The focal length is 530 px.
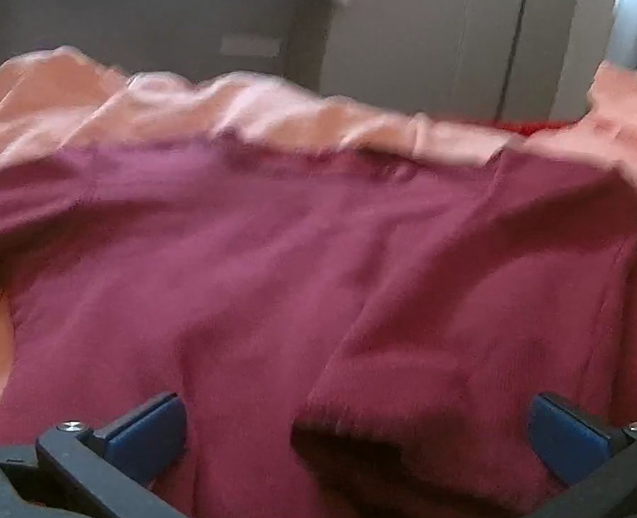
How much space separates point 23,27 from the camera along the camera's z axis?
71.10 inches

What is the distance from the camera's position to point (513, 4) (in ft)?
5.910

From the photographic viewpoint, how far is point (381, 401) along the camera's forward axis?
150 mm

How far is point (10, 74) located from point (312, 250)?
49.2 centimetres

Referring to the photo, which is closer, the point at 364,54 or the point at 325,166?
the point at 325,166

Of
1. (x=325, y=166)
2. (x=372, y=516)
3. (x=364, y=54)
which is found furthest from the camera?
(x=364, y=54)

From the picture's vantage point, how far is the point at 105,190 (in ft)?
1.101

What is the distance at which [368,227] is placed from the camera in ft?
1.109

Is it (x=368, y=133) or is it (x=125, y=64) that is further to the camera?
(x=125, y=64)

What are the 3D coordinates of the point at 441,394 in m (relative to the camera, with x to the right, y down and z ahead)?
(0.037, 0.041, 0.156)

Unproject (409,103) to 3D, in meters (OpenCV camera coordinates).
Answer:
(0.329, -0.577, 1.895)

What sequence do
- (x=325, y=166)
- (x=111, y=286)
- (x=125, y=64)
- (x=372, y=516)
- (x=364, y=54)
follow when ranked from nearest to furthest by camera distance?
(x=372, y=516) → (x=111, y=286) → (x=325, y=166) → (x=364, y=54) → (x=125, y=64)

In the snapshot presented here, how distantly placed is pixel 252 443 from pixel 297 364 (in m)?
0.044

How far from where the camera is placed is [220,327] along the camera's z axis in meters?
0.220

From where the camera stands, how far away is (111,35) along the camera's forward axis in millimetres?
1958

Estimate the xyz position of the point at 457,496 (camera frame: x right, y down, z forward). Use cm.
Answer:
(3.9, 6.8, 13.9)

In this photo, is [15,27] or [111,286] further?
[15,27]

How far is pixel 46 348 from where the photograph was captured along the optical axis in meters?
0.198

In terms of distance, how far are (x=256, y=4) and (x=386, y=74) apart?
27.85 inches

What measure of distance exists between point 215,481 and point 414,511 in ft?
0.192

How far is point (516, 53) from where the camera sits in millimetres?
1898

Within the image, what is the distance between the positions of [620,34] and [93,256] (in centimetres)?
166.2

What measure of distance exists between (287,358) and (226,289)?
64 millimetres
